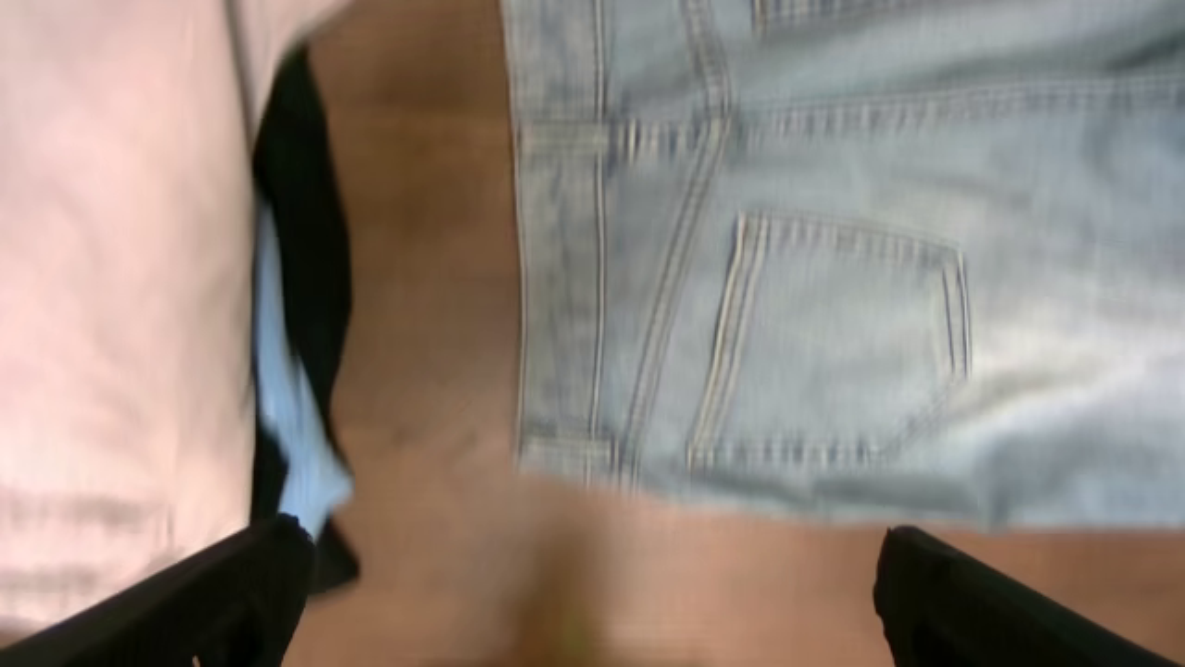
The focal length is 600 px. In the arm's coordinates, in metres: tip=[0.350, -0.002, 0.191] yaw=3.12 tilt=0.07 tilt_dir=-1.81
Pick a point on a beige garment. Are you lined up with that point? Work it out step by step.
Beige garment: at (134, 75)
Going straight down, the gripper lands at: (586, 246)
Offset right in the picture ≈ -0.165 m
Offset up in the picture ≈ 0.071 m
Picture right, in the arm's axes = (cos(yaw), sin(yaw)) = (cos(3.12), sin(3.12)) = (-1.000, 0.022)
Picture up, in the arm's axes = (-sin(yaw), cos(yaw)) = (-0.022, -1.000)
Move = offset right × picture right + offset up × picture up = -0.165 × (-1.000, 0.022) + 0.071 × (-0.022, -1.000) = (0.163, -0.075) m
Goal = tip + move = (0.350, -0.002) + (0.163, -0.075) = (0.513, -0.077) m
Length of the move = √(0.163² + (-0.075)²) = 0.179 m
Lined up (within 0.02 m)? 0.179 ≥ 0.02, so no
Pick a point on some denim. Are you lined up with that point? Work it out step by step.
Denim: at (854, 186)
Going straight down, the gripper lands at: (586, 246)
Offset right in the picture ≈ 0.120 m
Offset up in the picture ≈ 0.030 m
Picture right, in the arm's axes = (cos(yaw), sin(yaw)) = (cos(3.12), sin(3.12)) = (-1.000, 0.022)
Picture up, in the arm's axes = (-sin(yaw), cos(yaw)) = (-0.022, -1.000)
Move = offset right × picture right + offset up × picture up = 0.120 × (-1.000, 0.022) + 0.030 × (-0.022, -1.000) = (-0.121, -0.027) m
Goal = tip + move = (0.350, -0.002) + (-0.121, -0.027) = (0.229, -0.029) m
Length of the move = √((-0.121)² + (-0.027)²) = 0.124 m
Lined up (within 0.02 m)? 0.124 ≥ 0.02, so no
